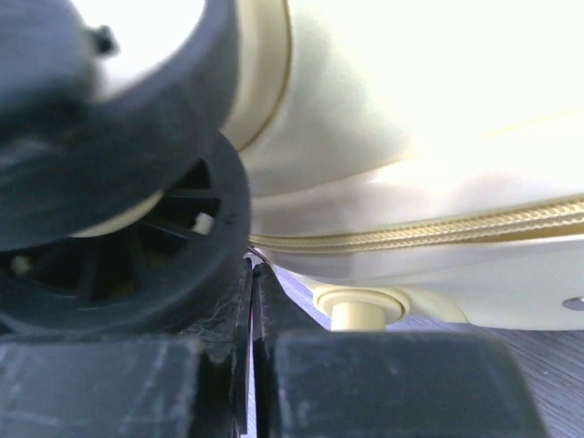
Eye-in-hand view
Question: Need the farther of pixel (x=411, y=269) and pixel (x=429, y=160) from the camera.
Options: pixel (x=411, y=269) | pixel (x=429, y=160)
Answer: pixel (x=411, y=269)

Question: Kindly provide the distance between pixel (x=172, y=203) and pixel (x=421, y=227).
Options: 16.1 centimeters | 33.1 centimeters | 3.8 centimeters | 7.8 centimeters
Answer: 7.8 centimeters

Question: What's the z-distance of pixel (x=380, y=201) from the camera?
Options: 12.6 centimeters | 20.1 centimeters
Answer: 12.6 centimeters

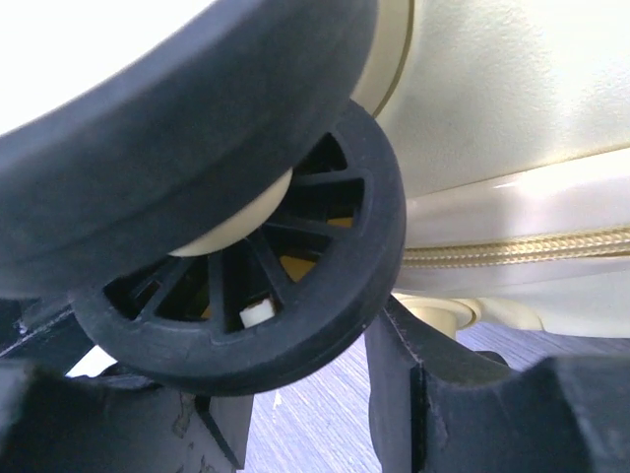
Question: Need the farther of pixel (x=447, y=252) and pixel (x=618, y=93) from the camera.
Options: pixel (x=447, y=252) | pixel (x=618, y=93)
Answer: pixel (x=447, y=252)

Question: Kindly provide the distance between pixel (x=287, y=431) and pixel (x=344, y=341).
Options: 73.8 centimeters | 18.5 centimeters | 37.0 centimeters | 147.2 centimeters
Answer: 37.0 centimeters

Question: What's the z-distance of pixel (x=287, y=431) from the camera?
Options: 39.1 centimeters | 64.2 centimeters
Answer: 39.1 centimeters

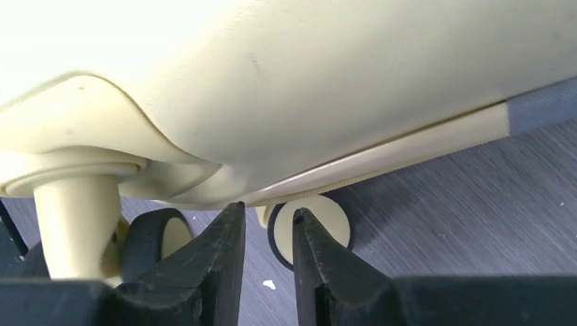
Question: Need the farther of pixel (x=49, y=252) and pixel (x=151, y=271) from the camera.
Options: pixel (x=151, y=271) | pixel (x=49, y=252)
Answer: pixel (x=49, y=252)

Question: Kindly provide the distance between pixel (x=539, y=68) and pixel (x=49, y=252).
Options: 32.4 centimeters | 15.0 centimeters
Answer: 15.0 centimeters

Question: What's the z-distance of pixel (x=525, y=176) from the camera?
Options: 43.8 centimeters | 14.8 centimeters | 25.5 centimeters | 8.6 centimeters
Answer: 25.5 centimeters

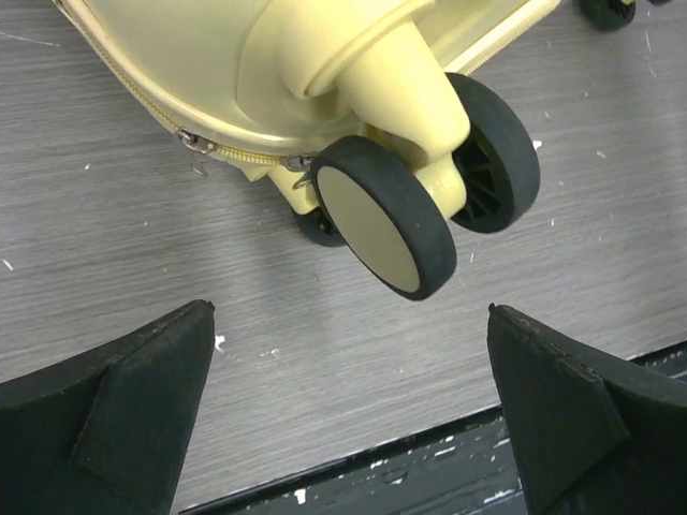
Question: Need the farther of pixel (x=682, y=261) and pixel (x=453, y=486) from the camera.
Options: pixel (x=453, y=486) | pixel (x=682, y=261)
Answer: pixel (x=682, y=261)

Question: Kindly provide the distance between pixel (x=181, y=177) and pixel (x=525, y=351).
Options: 23.7 centimeters | 14.3 centimeters
Answer: 23.7 centimeters

Question: What's the z-distance of pixel (x=120, y=111) from the camera?
Options: 56.1 centimeters | 227.3 centimeters | 112.9 centimeters | 27.9 centimeters
Answer: 27.9 centimeters

